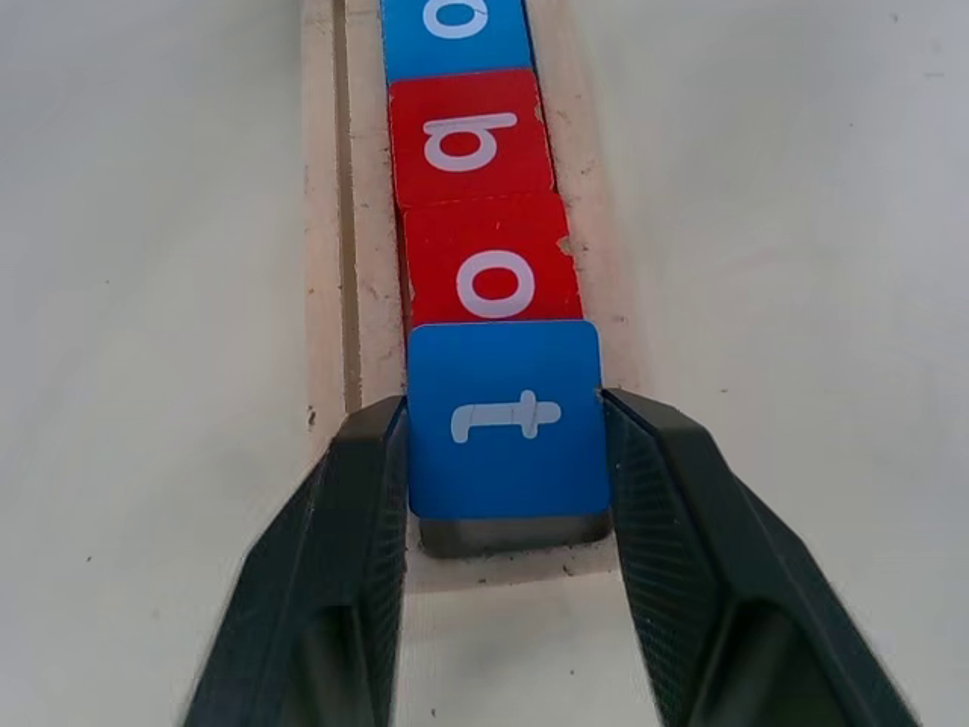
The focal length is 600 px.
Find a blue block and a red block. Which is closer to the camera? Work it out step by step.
Blue block: at (523, 453), depth ~ 9.1 cm
Red block: at (470, 140), depth ~ 11.2 cm
Comparison: 9.1 < 11.2
Closer to the camera: blue block
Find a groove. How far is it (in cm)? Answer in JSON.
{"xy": [341, 61], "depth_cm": 12.8}
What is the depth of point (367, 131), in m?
0.122
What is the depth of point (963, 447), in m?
0.110
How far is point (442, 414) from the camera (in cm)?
9.4
